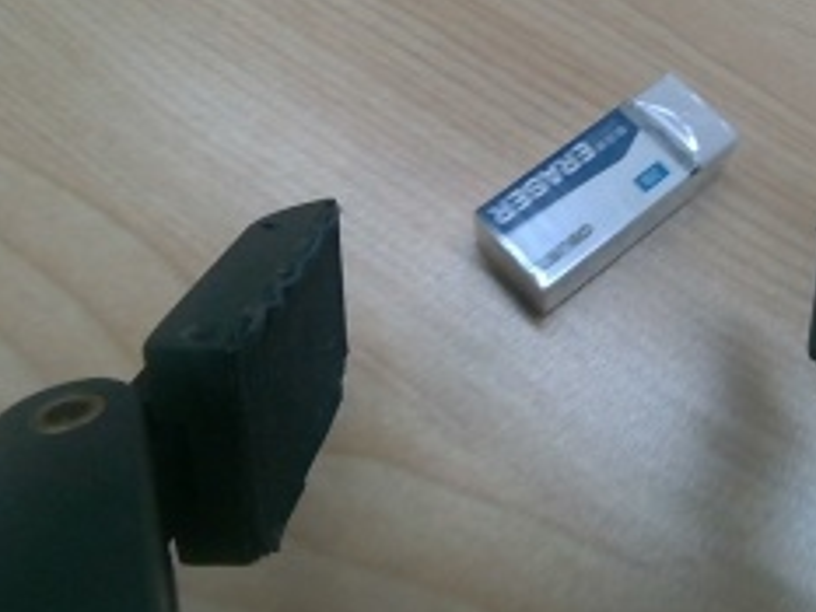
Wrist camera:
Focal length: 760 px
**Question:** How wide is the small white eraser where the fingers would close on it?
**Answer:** About 19 millimeters.

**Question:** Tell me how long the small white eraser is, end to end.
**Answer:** Around 45 millimeters long.

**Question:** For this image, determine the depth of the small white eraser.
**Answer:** The depth is 120 millimeters.

